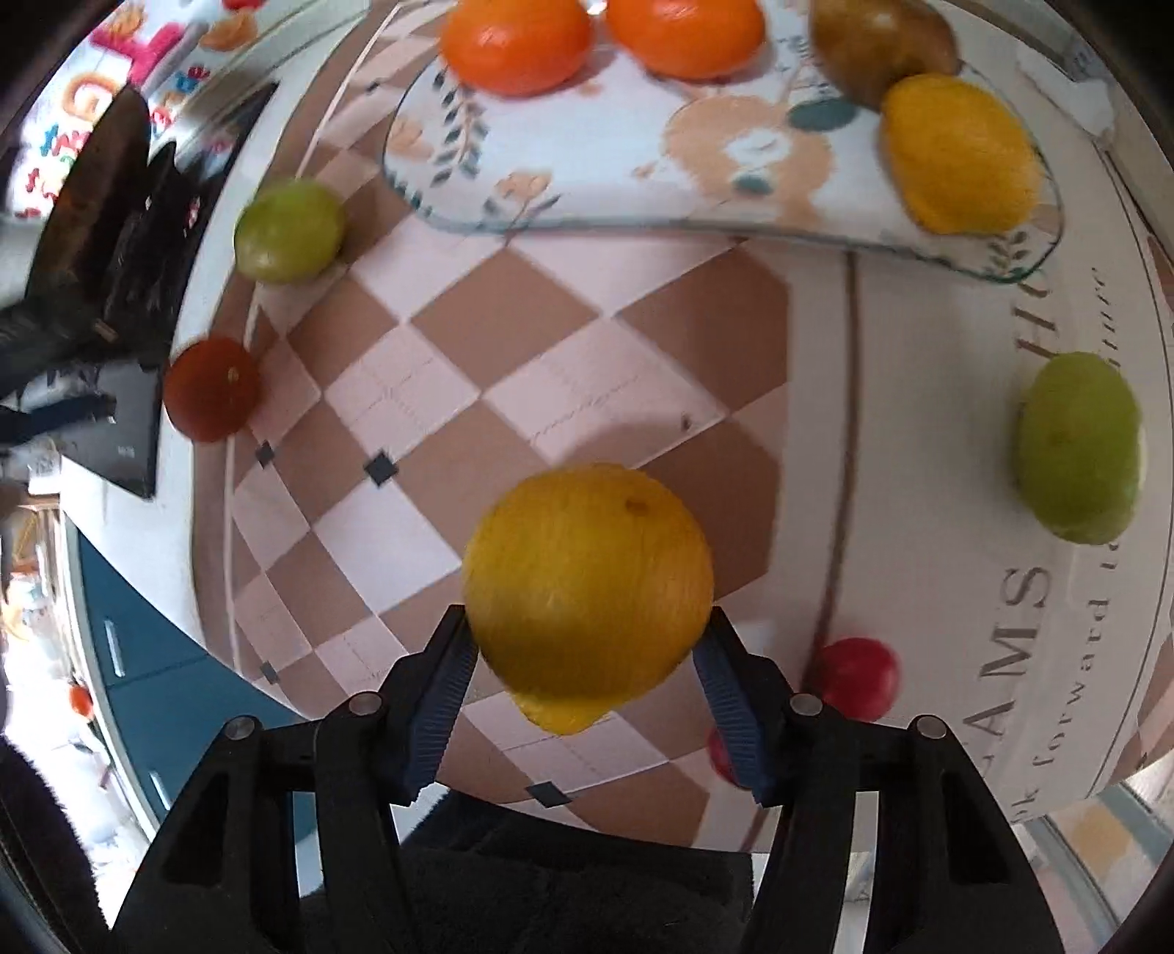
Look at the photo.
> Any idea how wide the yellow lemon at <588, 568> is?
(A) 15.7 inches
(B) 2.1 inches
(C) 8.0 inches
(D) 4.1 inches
B
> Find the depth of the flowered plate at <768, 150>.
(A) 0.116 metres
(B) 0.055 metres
A
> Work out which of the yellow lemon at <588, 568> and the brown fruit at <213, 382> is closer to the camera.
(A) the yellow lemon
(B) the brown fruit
A
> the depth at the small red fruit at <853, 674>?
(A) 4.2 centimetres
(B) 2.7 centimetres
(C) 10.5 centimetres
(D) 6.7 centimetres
C
